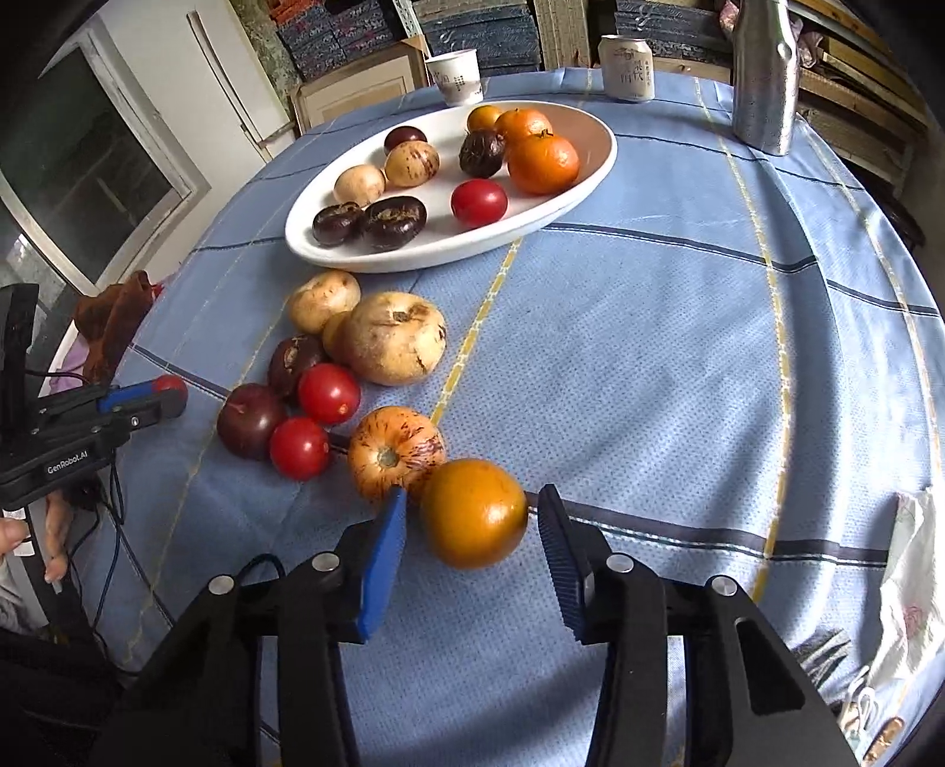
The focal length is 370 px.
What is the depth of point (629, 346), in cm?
15.5
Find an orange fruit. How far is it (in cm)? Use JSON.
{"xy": [474, 514], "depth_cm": 10.6}
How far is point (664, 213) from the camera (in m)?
0.189
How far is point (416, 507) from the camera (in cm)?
14.3
